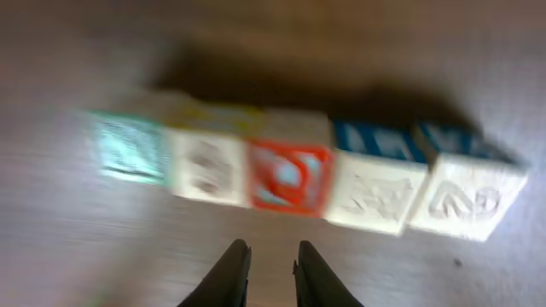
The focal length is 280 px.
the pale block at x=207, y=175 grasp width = 2.9 centimetres
